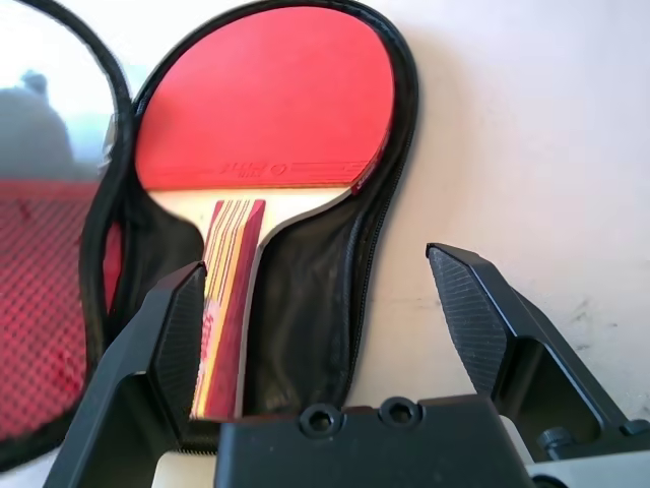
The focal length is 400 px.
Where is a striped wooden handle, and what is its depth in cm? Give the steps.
Position in the image: (236, 224)
Opposite edges: (206, 417), (238, 200)
Size in the image = √((238 − 206)² + (417 − 200)²) = 219 px
True size ≈ 10.0 cm
Distance = focal length × true size ÷ size in the image = 400 × 10.0 ÷ 219 = 18.3 cm
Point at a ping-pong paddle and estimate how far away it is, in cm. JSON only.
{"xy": [265, 127], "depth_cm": 21.6}
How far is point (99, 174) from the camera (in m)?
0.235
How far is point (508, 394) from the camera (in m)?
0.092
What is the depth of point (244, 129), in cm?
21.9
